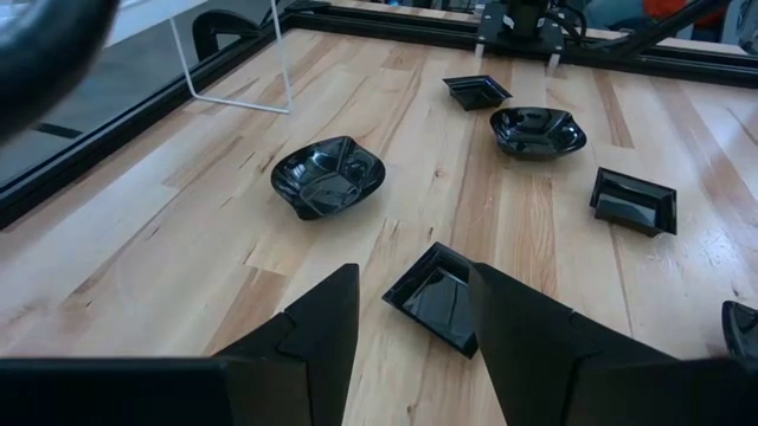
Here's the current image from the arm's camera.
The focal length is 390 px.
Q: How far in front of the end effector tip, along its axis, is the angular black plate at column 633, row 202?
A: 0.207 m.
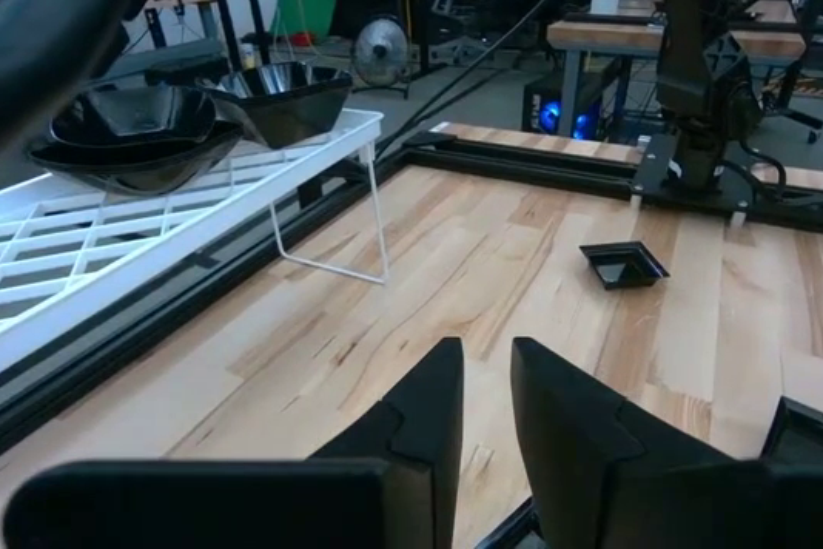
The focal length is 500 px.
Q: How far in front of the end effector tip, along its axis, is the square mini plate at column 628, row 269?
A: 0.335 m.
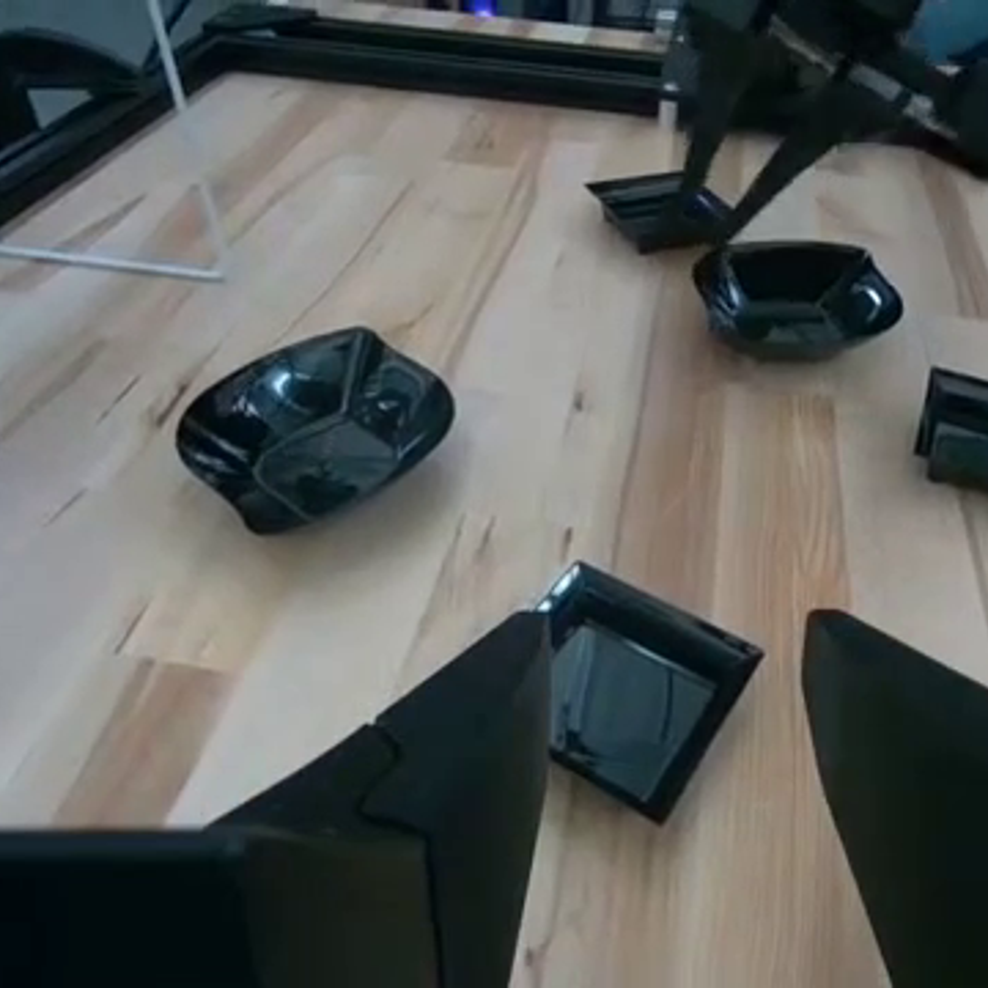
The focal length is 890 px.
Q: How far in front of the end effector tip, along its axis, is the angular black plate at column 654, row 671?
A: 0.124 m.
